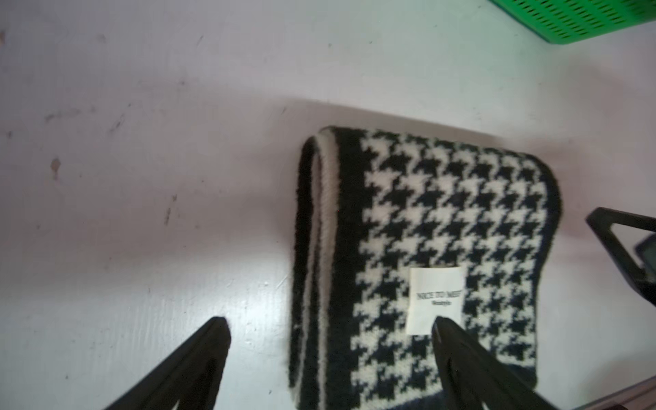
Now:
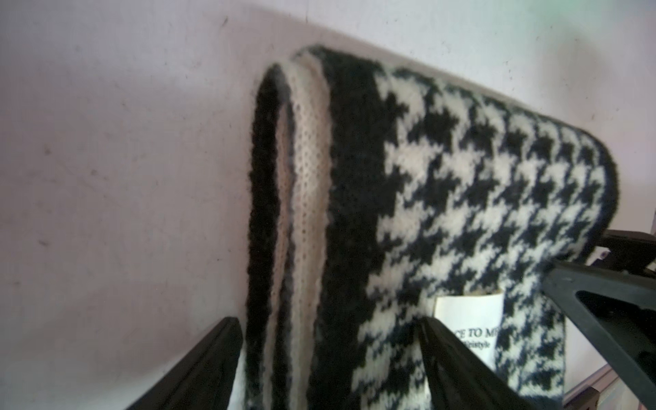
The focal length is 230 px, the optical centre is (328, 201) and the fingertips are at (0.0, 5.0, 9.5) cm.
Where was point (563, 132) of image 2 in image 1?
[503, 159]
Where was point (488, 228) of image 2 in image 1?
[441, 221]
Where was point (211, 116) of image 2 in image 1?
[276, 160]
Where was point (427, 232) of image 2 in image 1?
[395, 220]
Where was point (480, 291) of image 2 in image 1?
[443, 265]
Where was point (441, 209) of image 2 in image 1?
[403, 207]
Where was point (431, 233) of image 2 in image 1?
[398, 221]
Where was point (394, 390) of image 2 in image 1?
[384, 327]
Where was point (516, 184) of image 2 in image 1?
[459, 194]
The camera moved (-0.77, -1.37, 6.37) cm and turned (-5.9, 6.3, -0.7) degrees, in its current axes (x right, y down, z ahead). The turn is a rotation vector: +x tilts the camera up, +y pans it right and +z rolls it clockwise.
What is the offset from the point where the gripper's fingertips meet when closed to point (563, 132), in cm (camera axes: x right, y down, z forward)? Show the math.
Same point in image 1: (503, 159)
Lens distortion: small
Corrected for the turn = (503, 159) rotated by (5.9, -6.3, 0.7) degrees = (470, 140)
Shift in x = 470 - 563 = -93 px
Pixels from centre = 470 - 328 = 142 px
Depth = (focal length * move right - pixels from centre * move ahead) / shift = (230 * (-0.77) - 142 * 6.37) / (-93) = (-177.1 - 904.54) / (-93) = -1081.64 / (-93) = 11.6 cm
Right of the camera: about 11.9 cm
Down from the camera: about -3.3 cm
Offset = (right, down, depth) - fingertips = (11.9, -3.3, 11.6) - (0.0, 5.0, 9.5) = (11.9, -8.3, 2.1) cm
Between the fingers? no
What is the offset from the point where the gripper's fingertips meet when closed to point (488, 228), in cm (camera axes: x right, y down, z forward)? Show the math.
Same point in image 1: (441, 221)
Lens distortion: small
Corrected for the turn = (441, 221) rotated by (5.9, -6.3, 0.7) degrees = (411, 198)
Shift in x = 411 - 488 = -77 px
Pixels from centre = 411 - 328 = 83 px
Depth = (focal length * move right - pixels from centre * move ahead) / shift = (230 * (-0.77) - 83 * 6.37) / (-77) = (-177.1 - 528.71) / (-77) = -705.81 / (-77) = 9.2 cm
Right of the camera = (x - centre x) * depth / focal length = (488 - 328) * 9.2 / 230 = 6.4 cm
Down from the camera = (y - centre y) * depth / focal length = (228 - 201) * 9.2 / 230 = 1.1 cm
Offset = (right, down, depth) - fingertips = (6.4, 1.1, 9.2) - (0.0, 5.0, 9.5) = (6.4, -3.9, -0.3) cm
Between the fingers? no
